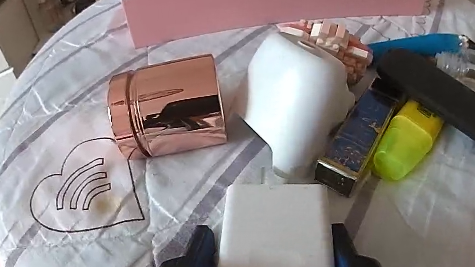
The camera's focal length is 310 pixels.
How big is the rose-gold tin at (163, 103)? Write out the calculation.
Physical span ≈ 4.3 cm
Edges: (156, 64), (174, 154)
Span in the image = √((174 - 156)² + (154 - 64)²) = 92 px
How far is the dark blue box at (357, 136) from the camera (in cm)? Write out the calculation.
Physical span ≈ 2.0 cm
Edges: (340, 125), (376, 148)
Span in the image = √((376 - 340)² + (148 - 125)²) = 43 px
Depth = focal length × physical span / span in the image = 310 × 2.0 / 43 = 14.4 cm
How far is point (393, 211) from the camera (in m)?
0.126
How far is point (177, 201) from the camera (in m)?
0.132
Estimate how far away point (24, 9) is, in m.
0.751
